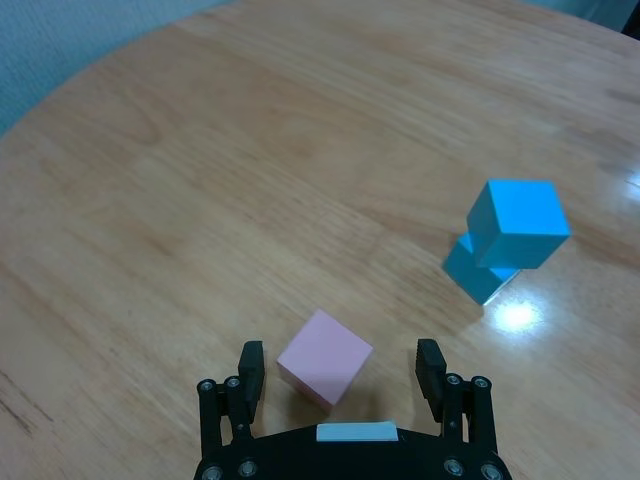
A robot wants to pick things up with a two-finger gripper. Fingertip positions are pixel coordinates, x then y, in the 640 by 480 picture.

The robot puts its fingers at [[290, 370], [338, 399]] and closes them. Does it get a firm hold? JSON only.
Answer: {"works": false, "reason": "too_narrow"}

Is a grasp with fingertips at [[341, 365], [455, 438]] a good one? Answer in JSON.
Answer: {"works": false, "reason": "finger_hits_object"}

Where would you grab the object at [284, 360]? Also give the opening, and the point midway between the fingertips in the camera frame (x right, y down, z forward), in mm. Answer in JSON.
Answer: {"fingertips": [[280, 334], [371, 404]], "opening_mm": 54, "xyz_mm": [4, 59, 186]}

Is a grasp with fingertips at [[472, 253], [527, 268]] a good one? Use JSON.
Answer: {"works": false, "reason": "too_narrow"}

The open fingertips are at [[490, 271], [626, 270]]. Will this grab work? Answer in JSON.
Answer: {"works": false, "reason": "finger_hits_object"}

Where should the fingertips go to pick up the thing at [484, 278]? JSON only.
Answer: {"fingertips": [[441, 212], [554, 286]]}

